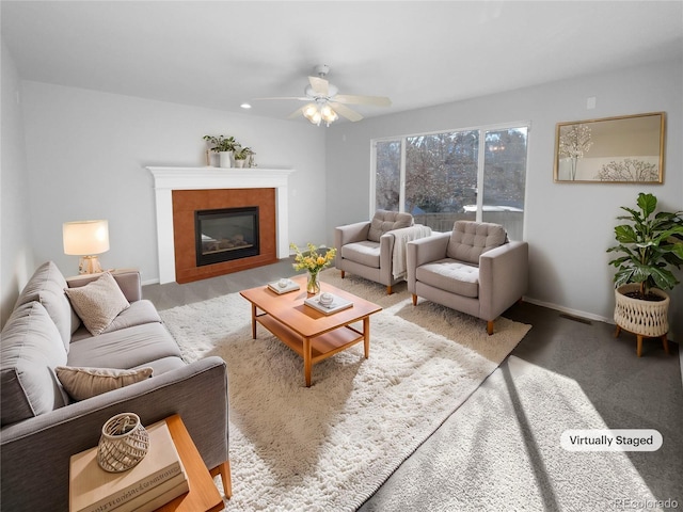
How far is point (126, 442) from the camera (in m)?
1.103
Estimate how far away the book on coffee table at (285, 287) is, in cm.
319.3
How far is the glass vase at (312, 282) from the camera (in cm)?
311.1
